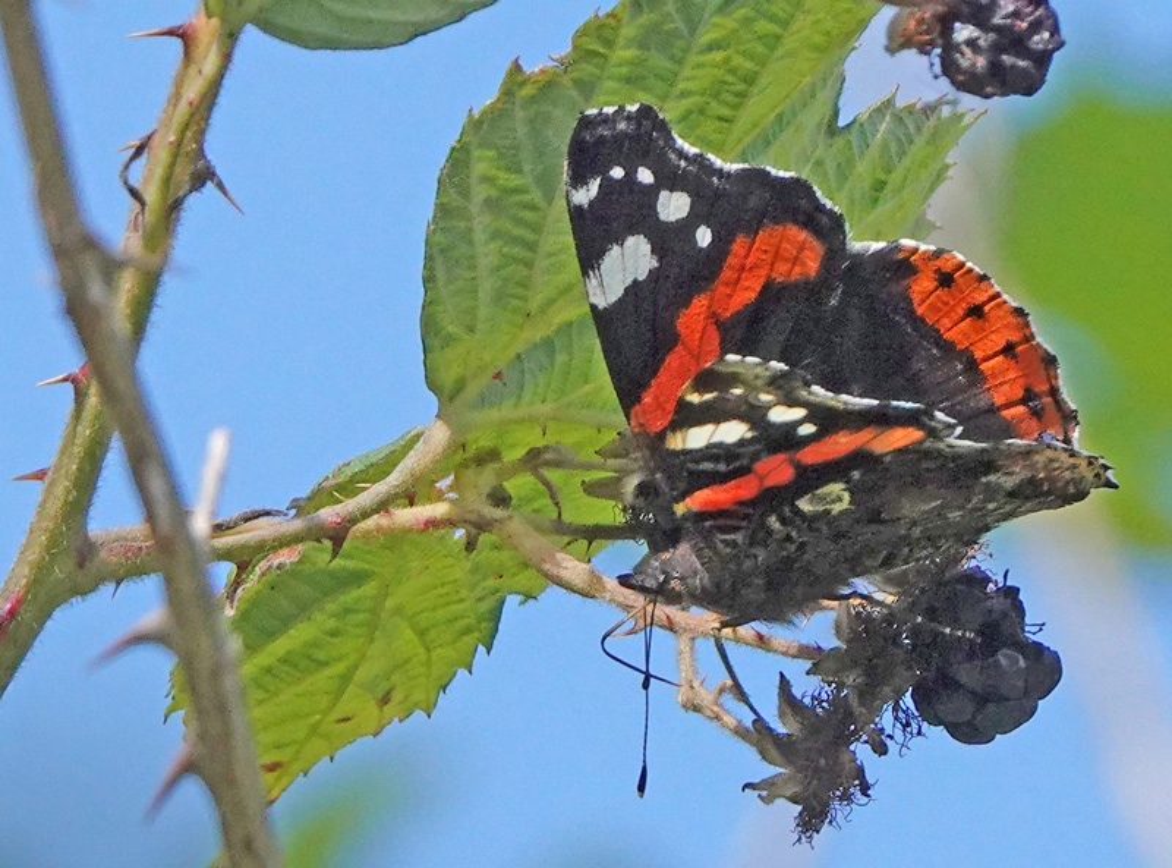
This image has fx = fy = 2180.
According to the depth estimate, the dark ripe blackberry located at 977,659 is 166 mm from the camera.
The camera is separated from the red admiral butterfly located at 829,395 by 165 mm.
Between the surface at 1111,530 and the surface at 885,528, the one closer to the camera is the surface at 885,528.
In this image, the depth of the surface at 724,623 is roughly 170 mm.
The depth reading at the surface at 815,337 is 174 mm.
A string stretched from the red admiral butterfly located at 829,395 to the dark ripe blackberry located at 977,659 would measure 23 mm.
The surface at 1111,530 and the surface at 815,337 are 60 mm apart.
